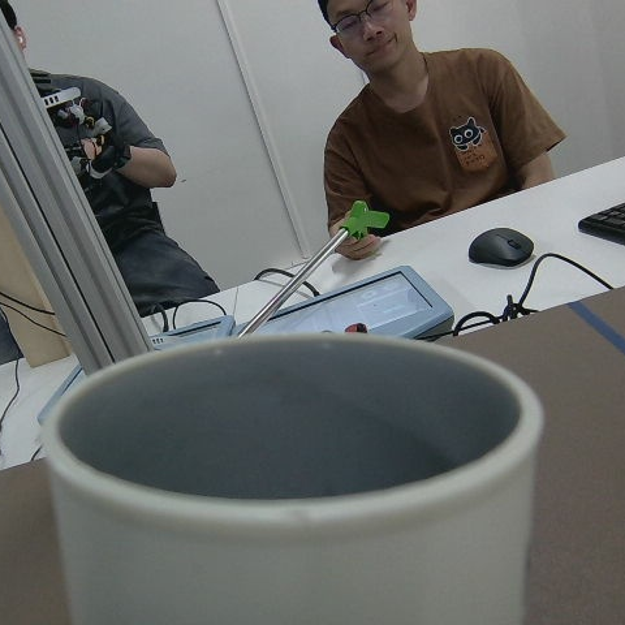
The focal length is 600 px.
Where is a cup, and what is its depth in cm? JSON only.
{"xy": [297, 478], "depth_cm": 14.4}
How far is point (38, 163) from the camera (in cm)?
48.7
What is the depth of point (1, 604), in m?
0.434
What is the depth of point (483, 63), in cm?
133.7
